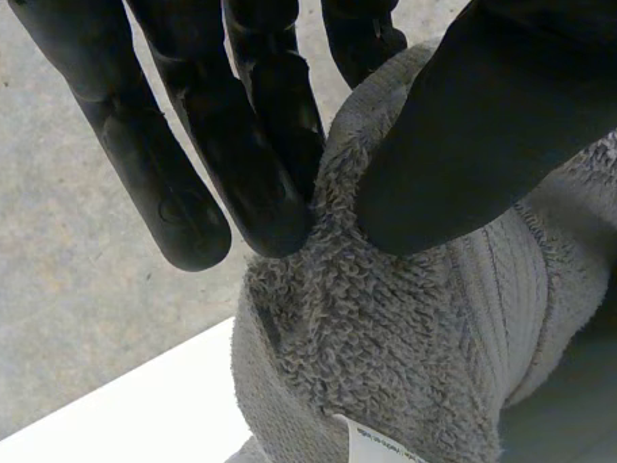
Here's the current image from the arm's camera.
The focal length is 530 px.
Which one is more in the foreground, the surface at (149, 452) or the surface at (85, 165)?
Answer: The surface at (149, 452)
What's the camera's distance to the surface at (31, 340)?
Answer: Approx. 65.9 centimeters
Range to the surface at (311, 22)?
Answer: Approx. 74.3 centimeters
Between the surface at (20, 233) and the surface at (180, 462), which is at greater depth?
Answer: The surface at (20, 233)
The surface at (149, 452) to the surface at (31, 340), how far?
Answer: Approx. 28.0 centimeters
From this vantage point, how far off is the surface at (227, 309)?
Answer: Approx. 72.9 centimeters
